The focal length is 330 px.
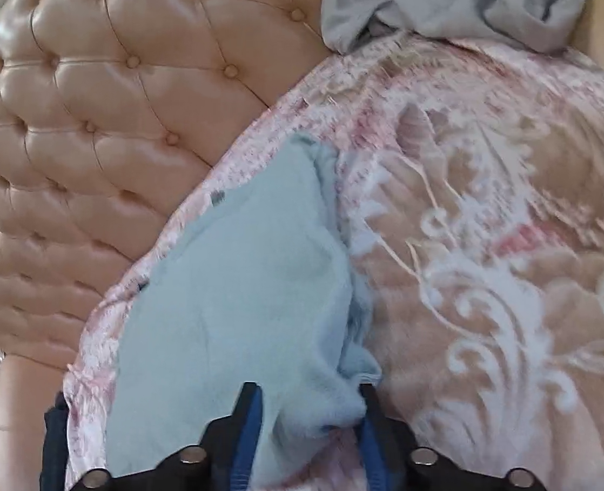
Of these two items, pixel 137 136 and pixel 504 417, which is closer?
pixel 504 417

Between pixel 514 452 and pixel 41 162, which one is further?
pixel 41 162

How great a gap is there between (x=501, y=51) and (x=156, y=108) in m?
0.451

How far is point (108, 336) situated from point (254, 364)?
412mm

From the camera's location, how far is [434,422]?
0.098 metres

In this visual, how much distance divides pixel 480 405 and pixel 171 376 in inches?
7.73

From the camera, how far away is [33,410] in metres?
0.597

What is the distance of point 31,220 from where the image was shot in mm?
495

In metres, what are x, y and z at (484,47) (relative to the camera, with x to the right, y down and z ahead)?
(0.135, -0.160, 0.197)

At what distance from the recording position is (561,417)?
0.232 ft

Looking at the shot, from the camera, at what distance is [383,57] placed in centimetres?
25.9

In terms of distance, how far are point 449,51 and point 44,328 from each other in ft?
3.159

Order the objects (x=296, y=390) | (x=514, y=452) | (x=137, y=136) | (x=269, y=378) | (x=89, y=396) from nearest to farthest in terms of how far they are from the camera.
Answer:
(x=514, y=452), (x=296, y=390), (x=269, y=378), (x=89, y=396), (x=137, y=136)

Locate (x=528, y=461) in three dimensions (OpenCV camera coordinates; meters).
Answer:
(0.072, 0.064, 0.070)

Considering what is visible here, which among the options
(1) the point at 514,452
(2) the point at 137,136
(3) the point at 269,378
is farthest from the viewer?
(2) the point at 137,136

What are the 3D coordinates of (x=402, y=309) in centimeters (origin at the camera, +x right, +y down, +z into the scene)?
(4.1, 2.5, 13.0)

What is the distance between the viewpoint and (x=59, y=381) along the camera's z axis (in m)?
0.709

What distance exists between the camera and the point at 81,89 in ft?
1.285

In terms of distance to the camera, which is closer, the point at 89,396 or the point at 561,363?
the point at 561,363

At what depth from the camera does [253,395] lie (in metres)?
0.102

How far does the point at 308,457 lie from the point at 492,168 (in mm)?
152

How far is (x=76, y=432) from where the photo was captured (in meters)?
0.359

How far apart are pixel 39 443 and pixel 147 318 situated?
73.2 centimetres
